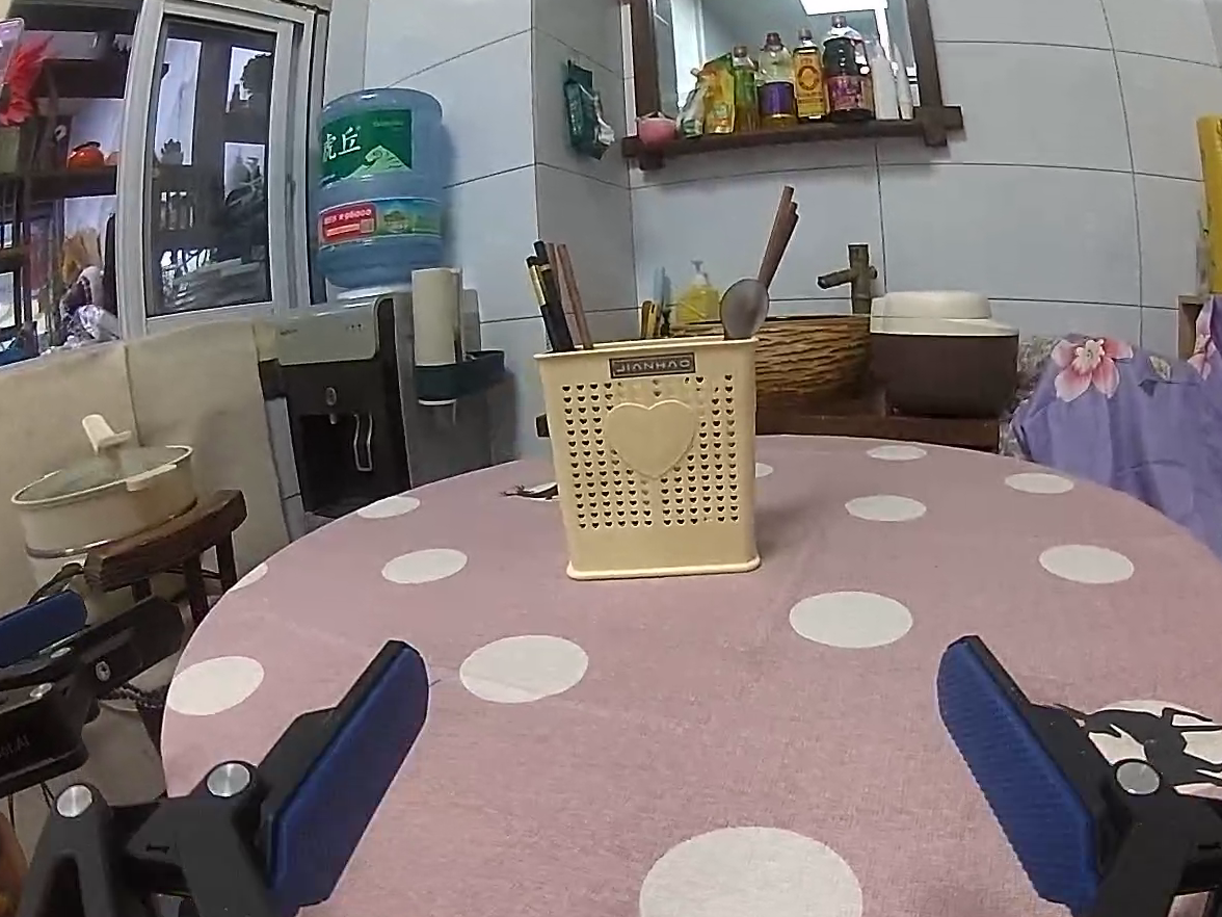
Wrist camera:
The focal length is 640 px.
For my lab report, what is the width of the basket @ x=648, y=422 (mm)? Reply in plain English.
The basket @ x=648, y=422 measures 130 millimeters across.

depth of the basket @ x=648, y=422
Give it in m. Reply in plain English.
The camera sees the basket @ x=648, y=422 at a depth of 0.404 meters.

